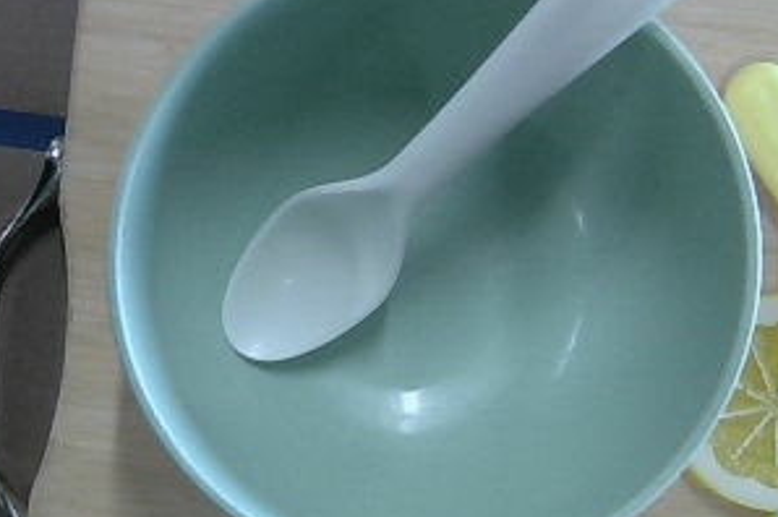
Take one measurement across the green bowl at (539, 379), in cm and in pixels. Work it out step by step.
Physical size ~ 13.4 cm
Edge pixels: (166, 91), (704, 437)
Apparent size = sqrt((704 - 166)**2 + (437 - 91)**2) = 640 px
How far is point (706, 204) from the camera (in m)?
0.26
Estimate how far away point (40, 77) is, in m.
0.33
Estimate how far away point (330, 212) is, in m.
0.28
